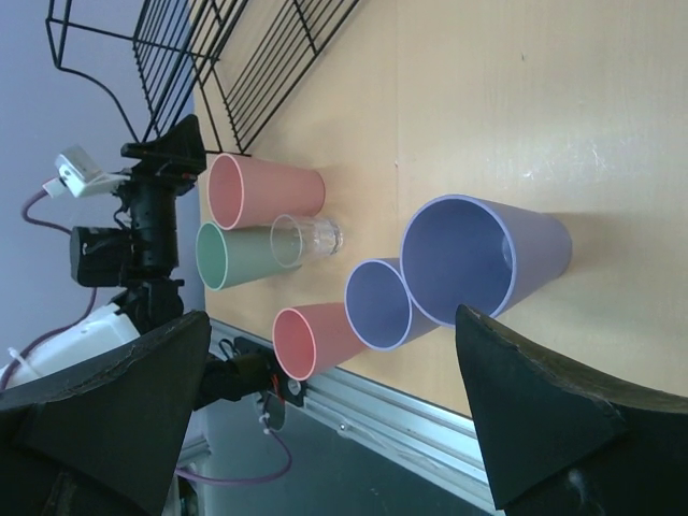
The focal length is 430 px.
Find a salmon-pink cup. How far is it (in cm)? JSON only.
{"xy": [252, 190], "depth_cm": 46.1}
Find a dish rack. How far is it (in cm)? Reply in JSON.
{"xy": [271, 40], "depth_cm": 60.7}
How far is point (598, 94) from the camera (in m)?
0.31
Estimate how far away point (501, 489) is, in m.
0.11
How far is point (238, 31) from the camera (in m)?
0.68
